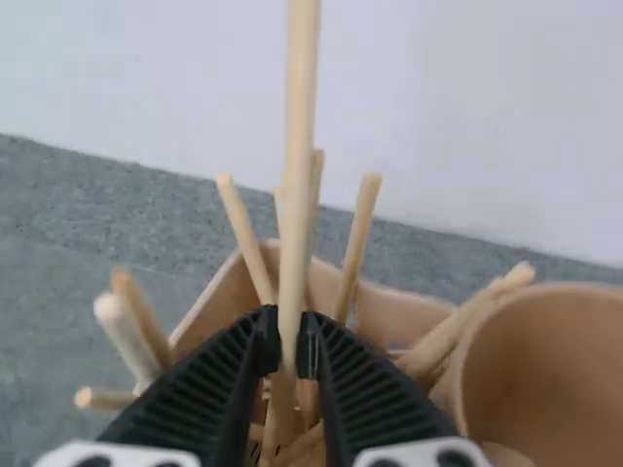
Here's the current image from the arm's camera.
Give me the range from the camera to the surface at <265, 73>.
Roughly 319 millimetres
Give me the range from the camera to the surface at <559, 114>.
Roughly 306 millimetres
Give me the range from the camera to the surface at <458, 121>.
Roughly 322 millimetres
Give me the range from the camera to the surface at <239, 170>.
Roughly 390 millimetres
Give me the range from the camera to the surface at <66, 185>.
Roughly 350 millimetres
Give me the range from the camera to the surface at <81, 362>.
Roughly 266 millimetres
